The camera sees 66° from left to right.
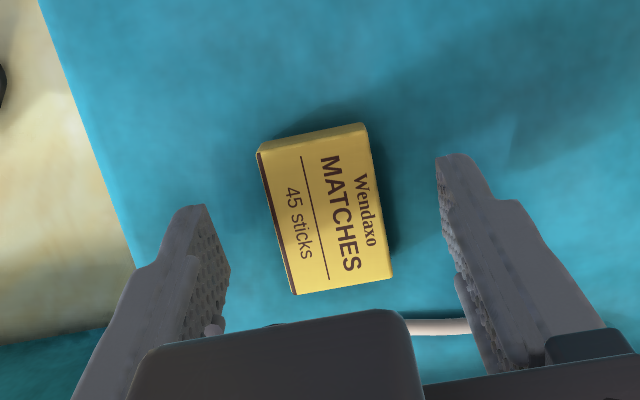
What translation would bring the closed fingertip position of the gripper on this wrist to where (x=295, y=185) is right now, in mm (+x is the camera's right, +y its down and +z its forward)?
(-10, -10, 0)

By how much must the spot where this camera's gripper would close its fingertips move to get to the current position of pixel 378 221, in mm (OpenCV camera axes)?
(17, 2, 4)

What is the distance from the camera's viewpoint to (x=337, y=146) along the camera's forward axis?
0.505ft

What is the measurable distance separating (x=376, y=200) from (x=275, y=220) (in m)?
0.034

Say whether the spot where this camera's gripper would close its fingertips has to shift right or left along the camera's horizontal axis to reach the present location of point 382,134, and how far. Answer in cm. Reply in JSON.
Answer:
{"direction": "right", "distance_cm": 1.9}

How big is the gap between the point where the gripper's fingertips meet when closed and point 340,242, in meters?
0.012

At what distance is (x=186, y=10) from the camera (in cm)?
15.6

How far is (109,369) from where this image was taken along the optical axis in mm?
100

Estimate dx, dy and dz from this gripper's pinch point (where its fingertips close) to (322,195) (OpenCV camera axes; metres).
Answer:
(-0.001, -0.007, 0.001)

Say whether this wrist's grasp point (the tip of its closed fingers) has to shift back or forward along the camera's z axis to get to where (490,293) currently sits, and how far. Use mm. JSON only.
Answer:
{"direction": "back", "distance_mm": 61}

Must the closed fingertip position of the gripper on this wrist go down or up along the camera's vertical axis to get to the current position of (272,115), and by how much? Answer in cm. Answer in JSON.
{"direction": "up", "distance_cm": 3.4}

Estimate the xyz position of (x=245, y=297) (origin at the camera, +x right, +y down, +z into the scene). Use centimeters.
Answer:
(-2.9, 3.7, 19.0)

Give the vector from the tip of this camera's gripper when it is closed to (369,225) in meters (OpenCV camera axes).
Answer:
(0.014, 0.003, 0.004)

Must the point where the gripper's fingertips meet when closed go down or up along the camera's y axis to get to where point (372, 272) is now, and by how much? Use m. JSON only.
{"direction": "down", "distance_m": 0.019}

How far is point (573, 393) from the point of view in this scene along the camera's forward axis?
65 mm

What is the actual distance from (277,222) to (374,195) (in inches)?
1.30

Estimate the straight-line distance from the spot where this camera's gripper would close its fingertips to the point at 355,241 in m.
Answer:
0.014

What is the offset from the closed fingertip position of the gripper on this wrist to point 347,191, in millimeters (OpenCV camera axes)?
(7, -8, 1)

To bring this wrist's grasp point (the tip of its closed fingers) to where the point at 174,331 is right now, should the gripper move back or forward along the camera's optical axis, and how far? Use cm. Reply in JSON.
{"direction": "back", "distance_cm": 4.9}

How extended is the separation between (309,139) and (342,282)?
5.1cm
